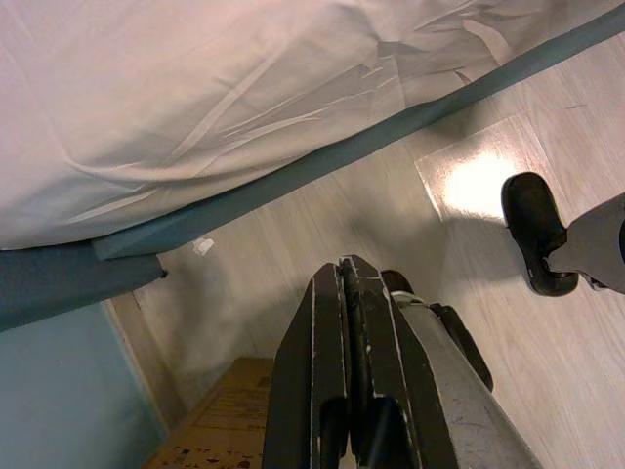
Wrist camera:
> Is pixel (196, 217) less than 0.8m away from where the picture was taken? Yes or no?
yes
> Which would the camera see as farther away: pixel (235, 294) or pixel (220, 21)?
pixel (235, 294)
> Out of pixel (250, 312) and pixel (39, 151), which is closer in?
pixel (39, 151)
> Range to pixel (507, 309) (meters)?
0.642m
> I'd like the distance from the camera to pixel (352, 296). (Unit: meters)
0.085m
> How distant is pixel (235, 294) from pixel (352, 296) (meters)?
0.662m
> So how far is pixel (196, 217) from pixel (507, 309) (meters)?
0.504m
